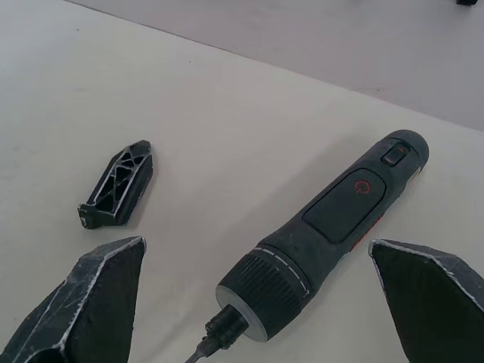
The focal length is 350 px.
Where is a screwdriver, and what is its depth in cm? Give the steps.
Position in the image: (322, 238)
Edge pixels: (261, 240), (316, 292)
Size in pixels = √((316 - 261)² + (292 - 240)²) = 76 px
True size ≈ 3.8 cm
Distance = focal length × true size / size in pixels = 350 × 3.8 / 76 = 17.5 cm
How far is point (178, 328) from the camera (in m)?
0.187
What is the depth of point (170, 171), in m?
0.247
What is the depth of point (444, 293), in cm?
7.1
